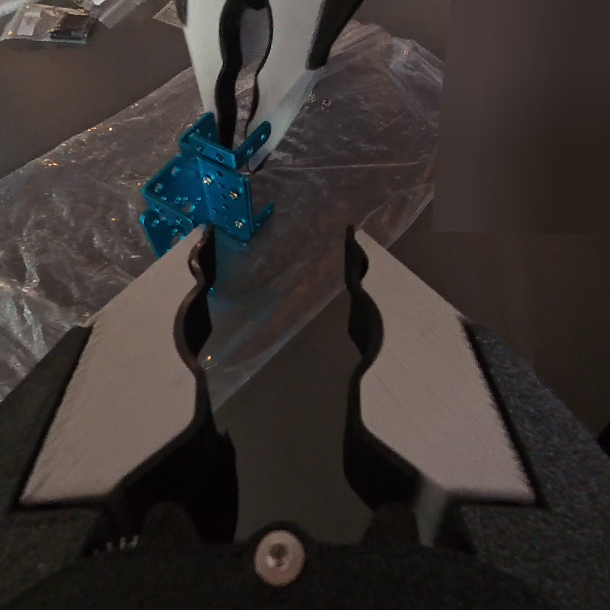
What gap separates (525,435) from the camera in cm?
7.4

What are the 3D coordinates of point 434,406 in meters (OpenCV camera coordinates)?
(0.022, 0.017, 0.078)

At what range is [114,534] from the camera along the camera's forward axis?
0.211ft

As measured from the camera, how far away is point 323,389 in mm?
188

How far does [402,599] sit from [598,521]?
3.1cm

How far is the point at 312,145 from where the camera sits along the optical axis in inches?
9.70

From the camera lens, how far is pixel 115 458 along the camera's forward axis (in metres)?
0.067

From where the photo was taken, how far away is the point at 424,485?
0.221 feet

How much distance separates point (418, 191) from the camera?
236 millimetres

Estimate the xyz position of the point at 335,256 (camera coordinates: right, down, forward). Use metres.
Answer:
(0.015, -0.025, 0.216)

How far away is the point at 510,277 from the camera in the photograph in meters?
0.216

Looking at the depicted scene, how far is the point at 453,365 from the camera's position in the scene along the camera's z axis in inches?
3.37

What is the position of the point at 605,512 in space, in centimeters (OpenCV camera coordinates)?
(4.1, 2.8, 6.4)

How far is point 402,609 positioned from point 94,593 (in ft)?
0.110
